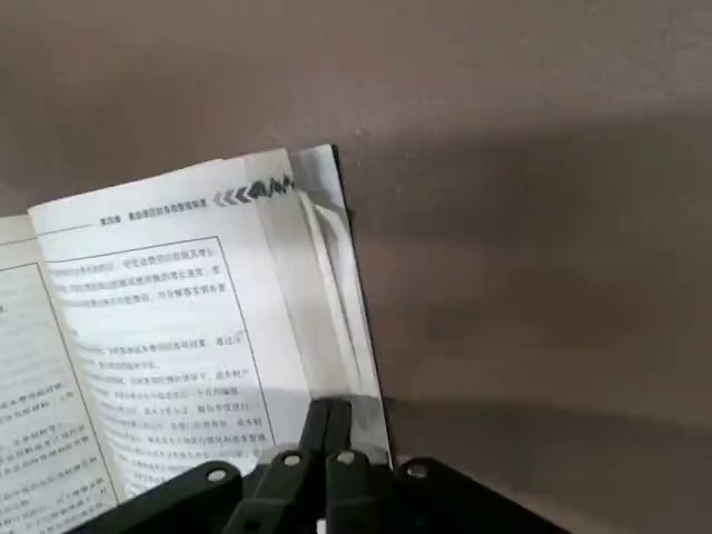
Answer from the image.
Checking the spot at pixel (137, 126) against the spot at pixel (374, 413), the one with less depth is the spot at pixel (374, 413).
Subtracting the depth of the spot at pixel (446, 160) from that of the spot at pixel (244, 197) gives 1.0 inches.
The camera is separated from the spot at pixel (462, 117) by 4.4 inches.
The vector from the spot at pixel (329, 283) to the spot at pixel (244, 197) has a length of 1.6 inches.
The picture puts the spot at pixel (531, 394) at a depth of 4.9 inches.
